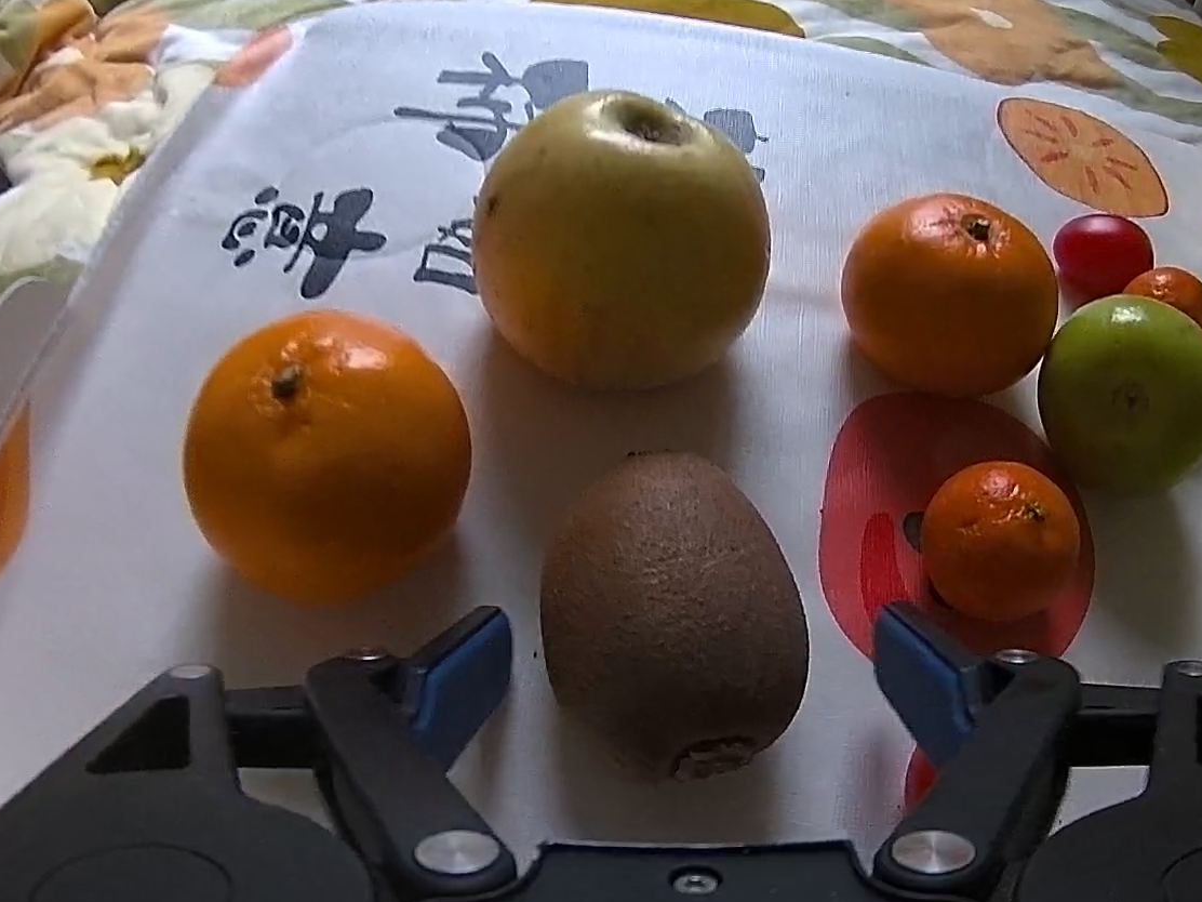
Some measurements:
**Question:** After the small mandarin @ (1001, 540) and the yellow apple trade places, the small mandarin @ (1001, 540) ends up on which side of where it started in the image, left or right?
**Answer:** left

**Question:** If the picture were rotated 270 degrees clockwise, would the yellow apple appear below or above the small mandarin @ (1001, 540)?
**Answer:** below

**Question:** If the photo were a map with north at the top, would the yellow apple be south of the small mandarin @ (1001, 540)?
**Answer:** no

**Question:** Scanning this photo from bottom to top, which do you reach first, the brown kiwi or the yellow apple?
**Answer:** the brown kiwi

